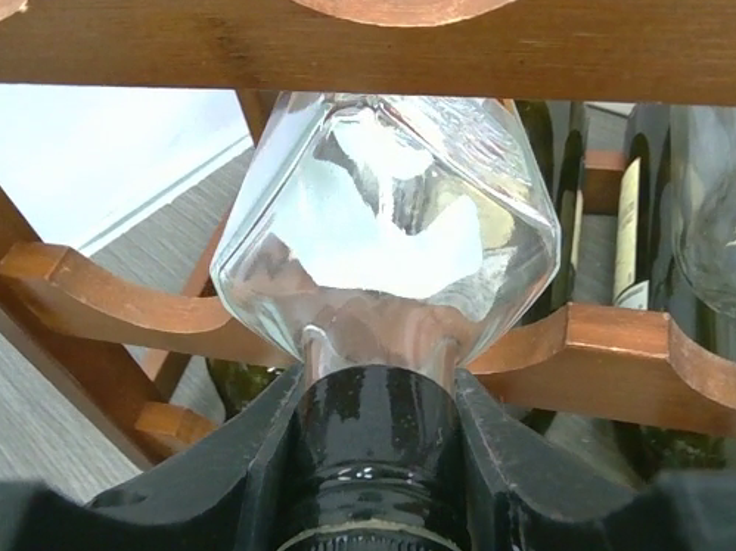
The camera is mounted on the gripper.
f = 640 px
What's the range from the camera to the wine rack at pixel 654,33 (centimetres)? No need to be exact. Maybe 10 centimetres.
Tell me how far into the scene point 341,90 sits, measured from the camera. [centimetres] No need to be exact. It's 13 centimetres away.
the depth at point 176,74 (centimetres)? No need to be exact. About 13 centimetres from the camera.
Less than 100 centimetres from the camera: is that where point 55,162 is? yes
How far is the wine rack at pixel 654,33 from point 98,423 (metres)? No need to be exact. My estimate is 0.27 metres.
